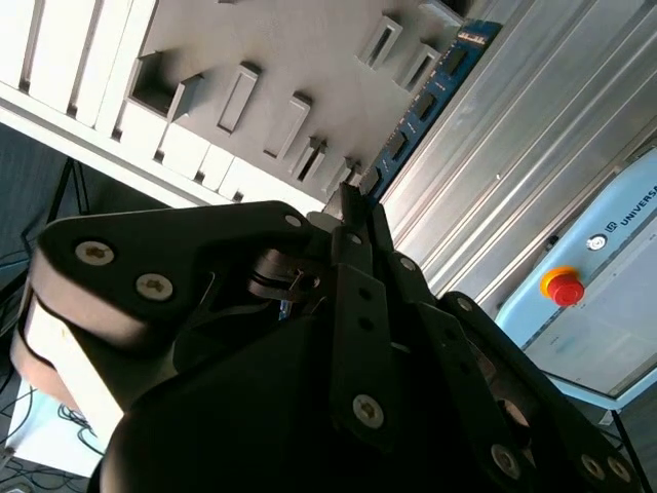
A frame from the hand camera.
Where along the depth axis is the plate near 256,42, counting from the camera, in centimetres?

Estimated at 31.3 cm.

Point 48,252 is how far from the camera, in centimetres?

7.0 cm or so.

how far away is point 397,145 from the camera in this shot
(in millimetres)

The depth is 151 mm.

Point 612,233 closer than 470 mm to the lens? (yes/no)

Yes

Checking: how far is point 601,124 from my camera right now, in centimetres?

Close to 34.8 cm.

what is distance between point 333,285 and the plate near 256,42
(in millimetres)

roughly 278 mm

